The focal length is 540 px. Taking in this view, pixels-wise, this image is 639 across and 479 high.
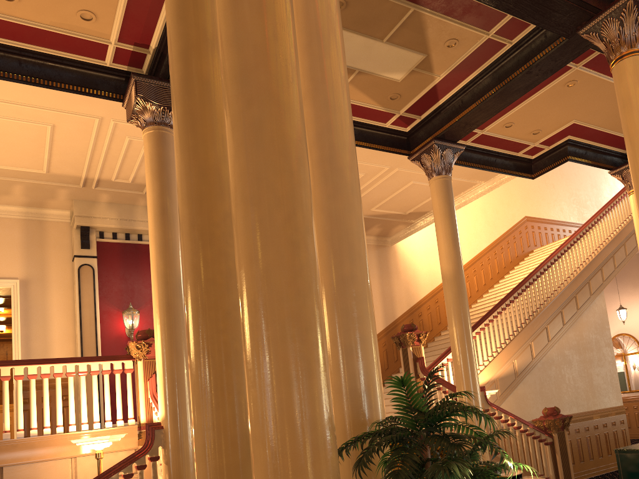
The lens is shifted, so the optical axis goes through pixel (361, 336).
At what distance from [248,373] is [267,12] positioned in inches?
60.6

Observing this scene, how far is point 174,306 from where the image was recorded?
5889 millimetres

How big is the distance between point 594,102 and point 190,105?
24.3ft

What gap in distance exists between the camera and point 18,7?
527cm

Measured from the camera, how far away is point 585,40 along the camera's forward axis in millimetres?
6358

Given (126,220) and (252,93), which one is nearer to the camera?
(252,93)

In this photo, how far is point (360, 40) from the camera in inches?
249

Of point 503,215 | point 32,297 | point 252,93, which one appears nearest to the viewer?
point 252,93

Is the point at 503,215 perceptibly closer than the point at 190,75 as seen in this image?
No

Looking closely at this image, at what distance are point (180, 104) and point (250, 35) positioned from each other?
921mm

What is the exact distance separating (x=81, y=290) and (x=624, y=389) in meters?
15.7

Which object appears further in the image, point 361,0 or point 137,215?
point 137,215

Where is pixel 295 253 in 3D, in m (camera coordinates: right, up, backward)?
(-0.27, 0.33, -2.18)

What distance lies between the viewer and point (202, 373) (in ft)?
9.20

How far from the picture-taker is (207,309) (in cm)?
284

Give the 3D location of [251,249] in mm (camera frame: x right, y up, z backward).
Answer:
(-451, 349, -2179)

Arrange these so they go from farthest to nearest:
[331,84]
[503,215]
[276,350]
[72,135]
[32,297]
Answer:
1. [503,215]
2. [32,297]
3. [72,135]
4. [331,84]
5. [276,350]

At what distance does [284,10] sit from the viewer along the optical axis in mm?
2379

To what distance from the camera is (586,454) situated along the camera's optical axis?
36.9ft

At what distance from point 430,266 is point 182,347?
32.9 feet

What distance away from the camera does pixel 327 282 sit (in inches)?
131

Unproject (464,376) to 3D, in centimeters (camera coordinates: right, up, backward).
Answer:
(152, -60, -804)

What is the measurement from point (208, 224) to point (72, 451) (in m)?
4.66
